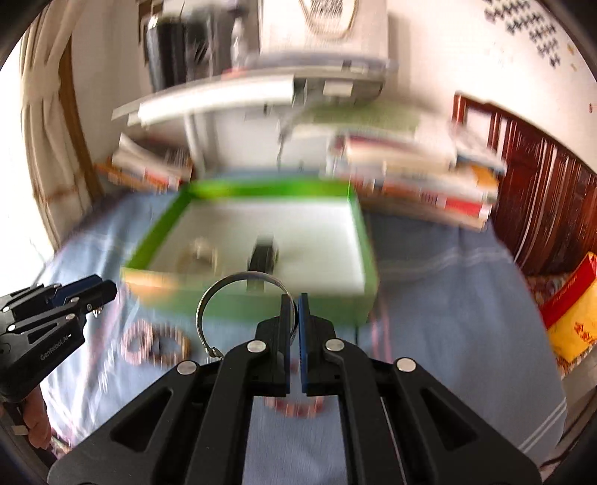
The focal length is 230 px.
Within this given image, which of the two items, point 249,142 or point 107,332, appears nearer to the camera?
point 107,332

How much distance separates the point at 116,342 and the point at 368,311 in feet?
1.009

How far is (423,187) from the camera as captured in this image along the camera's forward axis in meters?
0.321

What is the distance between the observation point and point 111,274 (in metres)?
0.297

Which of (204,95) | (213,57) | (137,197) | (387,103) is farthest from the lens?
(137,197)

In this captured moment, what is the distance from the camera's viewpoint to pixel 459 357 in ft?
0.602

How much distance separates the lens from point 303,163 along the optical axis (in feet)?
1.958

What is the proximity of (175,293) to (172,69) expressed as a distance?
361 millimetres

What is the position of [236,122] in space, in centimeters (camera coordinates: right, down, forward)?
(-15.3, -31.4, 53.1)

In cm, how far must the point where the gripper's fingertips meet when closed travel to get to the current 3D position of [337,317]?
10.3

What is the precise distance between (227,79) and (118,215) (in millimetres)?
433

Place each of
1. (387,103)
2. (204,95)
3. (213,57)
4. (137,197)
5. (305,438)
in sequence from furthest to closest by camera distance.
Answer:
(137,197), (387,103), (213,57), (204,95), (305,438)

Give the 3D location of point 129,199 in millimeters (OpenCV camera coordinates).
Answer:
(-446, -116, 495)

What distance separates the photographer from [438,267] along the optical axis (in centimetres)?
27.8

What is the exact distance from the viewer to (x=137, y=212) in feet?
1.441

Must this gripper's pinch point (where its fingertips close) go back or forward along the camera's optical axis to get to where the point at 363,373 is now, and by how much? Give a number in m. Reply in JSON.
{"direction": "back", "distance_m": 0.067}

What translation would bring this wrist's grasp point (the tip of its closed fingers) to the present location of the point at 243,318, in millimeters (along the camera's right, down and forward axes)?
(-56, 45, 103)

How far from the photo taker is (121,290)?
275 millimetres

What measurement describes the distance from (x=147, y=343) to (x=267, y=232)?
0.242 m

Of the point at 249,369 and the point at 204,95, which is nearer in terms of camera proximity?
the point at 249,369

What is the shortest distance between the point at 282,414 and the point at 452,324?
216 millimetres

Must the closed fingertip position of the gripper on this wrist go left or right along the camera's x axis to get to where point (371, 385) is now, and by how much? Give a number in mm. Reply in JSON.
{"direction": "right", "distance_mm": 21}

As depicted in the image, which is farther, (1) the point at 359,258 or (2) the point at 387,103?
(2) the point at 387,103

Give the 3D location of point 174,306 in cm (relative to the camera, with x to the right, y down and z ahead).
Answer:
(-14.0, 7.4, 23.3)

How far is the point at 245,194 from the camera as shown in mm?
359

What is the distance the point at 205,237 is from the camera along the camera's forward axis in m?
0.360

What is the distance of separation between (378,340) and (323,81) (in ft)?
1.023
